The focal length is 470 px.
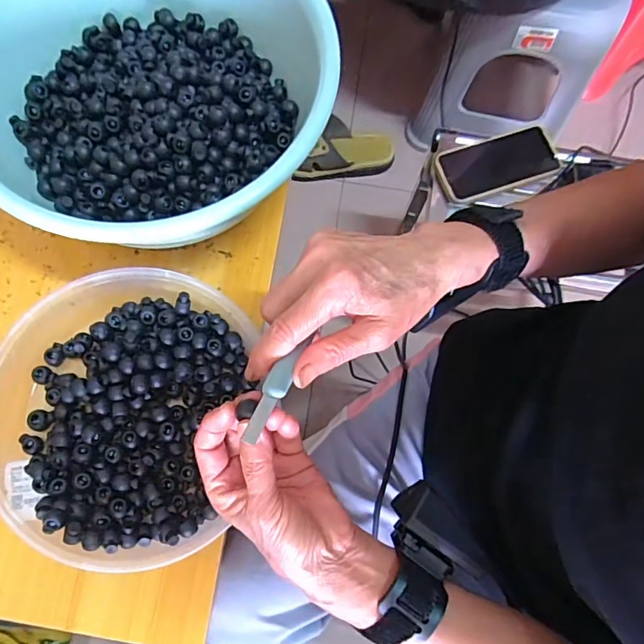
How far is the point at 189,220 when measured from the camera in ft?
1.117

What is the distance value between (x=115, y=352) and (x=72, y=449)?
0.272 feet

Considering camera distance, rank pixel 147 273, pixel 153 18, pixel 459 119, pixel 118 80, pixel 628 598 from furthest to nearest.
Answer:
pixel 459 119 > pixel 153 18 > pixel 118 80 > pixel 147 273 > pixel 628 598

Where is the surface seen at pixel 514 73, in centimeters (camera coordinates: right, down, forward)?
(41.8, -53.5, 119.1)

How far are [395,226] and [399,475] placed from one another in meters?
0.732

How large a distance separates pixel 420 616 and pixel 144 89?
1.500 ft

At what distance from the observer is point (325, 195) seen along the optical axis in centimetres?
106.0

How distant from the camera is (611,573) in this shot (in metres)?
0.239

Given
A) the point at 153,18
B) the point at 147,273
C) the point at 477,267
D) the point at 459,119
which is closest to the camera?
the point at 477,267

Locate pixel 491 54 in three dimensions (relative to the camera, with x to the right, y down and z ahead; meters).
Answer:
(0.280, -0.442, 0.914)

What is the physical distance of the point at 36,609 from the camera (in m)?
0.313

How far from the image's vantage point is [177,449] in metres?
0.355

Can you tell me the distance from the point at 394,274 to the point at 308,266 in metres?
0.049

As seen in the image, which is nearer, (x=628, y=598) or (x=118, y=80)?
(x=628, y=598)

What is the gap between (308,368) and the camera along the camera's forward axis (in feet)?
0.867

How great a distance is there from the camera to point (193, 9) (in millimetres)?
491

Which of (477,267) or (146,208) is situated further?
(146,208)

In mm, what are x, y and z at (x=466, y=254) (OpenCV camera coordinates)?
(85, -36, 302)

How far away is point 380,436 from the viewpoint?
1.405ft

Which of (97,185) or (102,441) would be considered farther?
(97,185)

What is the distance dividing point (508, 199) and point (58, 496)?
26.29 inches

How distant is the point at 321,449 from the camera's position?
418 mm

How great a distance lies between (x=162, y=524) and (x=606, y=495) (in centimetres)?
28.1
